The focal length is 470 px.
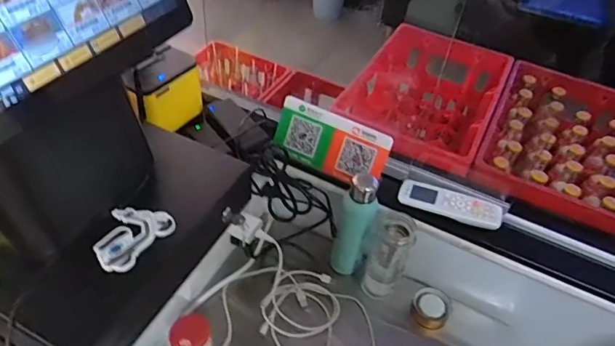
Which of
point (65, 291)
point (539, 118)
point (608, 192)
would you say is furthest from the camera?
point (539, 118)

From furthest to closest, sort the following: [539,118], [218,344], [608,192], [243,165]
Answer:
[539,118]
[608,192]
[218,344]
[243,165]

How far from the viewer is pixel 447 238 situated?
0.764m

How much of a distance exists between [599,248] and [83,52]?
0.767m

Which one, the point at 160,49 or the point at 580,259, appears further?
the point at 160,49

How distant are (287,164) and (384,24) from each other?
1.969 meters

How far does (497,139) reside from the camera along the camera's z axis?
920 millimetres

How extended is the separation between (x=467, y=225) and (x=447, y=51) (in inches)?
21.06

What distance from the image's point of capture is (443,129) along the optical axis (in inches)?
42.05

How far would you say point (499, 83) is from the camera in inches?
39.00

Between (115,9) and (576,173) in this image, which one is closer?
(115,9)

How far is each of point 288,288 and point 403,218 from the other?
0.239 m

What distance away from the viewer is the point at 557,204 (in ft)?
2.539

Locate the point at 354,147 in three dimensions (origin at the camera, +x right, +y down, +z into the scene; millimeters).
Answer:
(78, -42, 777)

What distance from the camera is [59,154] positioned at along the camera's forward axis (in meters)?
0.511

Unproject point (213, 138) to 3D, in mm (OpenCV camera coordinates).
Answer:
(-163, -60, 807)

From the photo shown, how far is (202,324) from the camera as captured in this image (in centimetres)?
68.9

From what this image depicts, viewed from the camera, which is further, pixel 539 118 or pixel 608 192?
pixel 539 118

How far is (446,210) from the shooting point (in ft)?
2.433

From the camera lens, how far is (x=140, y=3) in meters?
0.515

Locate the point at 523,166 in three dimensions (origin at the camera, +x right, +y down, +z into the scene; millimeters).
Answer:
(426, -14, 920)

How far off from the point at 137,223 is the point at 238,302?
0.393 meters

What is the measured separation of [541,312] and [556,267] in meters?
0.112
